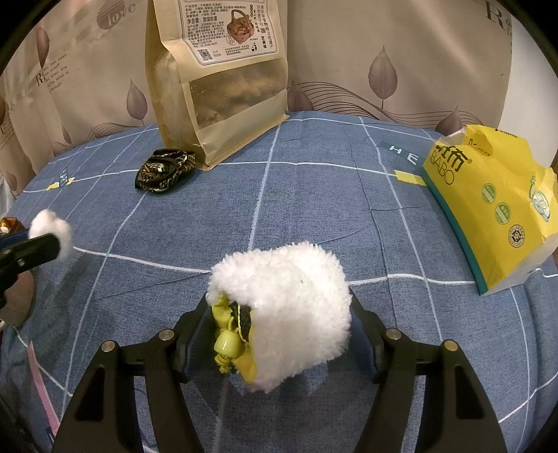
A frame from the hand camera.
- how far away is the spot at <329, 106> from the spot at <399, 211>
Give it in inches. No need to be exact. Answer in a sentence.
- The distance from the spot at <399, 211> to the spot at <329, 106> is 9 inches.
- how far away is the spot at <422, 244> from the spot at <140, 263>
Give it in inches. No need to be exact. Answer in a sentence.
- The distance from the spot at <140, 263> to the spot at <422, 244> is 9 inches.
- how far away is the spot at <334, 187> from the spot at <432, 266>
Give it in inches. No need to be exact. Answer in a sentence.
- The distance from the spot at <432, 266> to the spot at <334, 187> is 4 inches.
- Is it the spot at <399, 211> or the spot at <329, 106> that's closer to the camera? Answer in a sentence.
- Of the spot at <399, 211> and the spot at <329, 106>, the one in front from the camera's view is the spot at <399, 211>.
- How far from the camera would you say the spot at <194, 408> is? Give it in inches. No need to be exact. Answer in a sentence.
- The spot at <194, 408> appears at a camera distance of 3 inches.
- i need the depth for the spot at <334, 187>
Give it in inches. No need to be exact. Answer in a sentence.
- The range from the camera to the spot at <334, 187> is 7 inches.
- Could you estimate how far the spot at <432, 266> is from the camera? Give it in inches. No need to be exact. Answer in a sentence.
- The camera sees the spot at <432, 266> at a depth of 5 inches.
